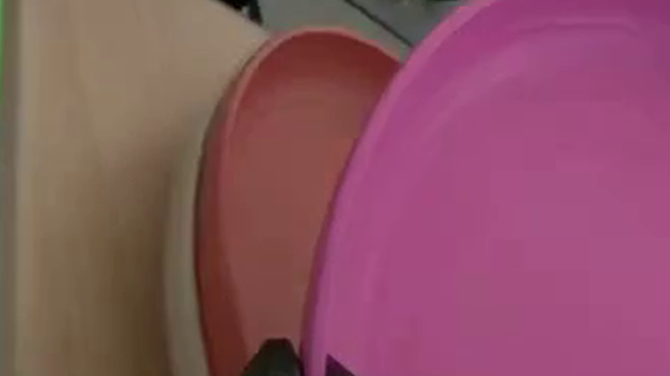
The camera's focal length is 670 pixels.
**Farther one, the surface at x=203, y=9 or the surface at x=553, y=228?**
surface at x=203, y=9

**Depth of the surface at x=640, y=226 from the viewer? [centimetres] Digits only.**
16.5

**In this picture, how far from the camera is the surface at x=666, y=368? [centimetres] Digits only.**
16.1

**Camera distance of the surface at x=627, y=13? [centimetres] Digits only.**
16.1

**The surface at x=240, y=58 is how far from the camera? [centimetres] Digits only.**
22.5

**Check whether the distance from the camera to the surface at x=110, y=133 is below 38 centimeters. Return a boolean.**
true

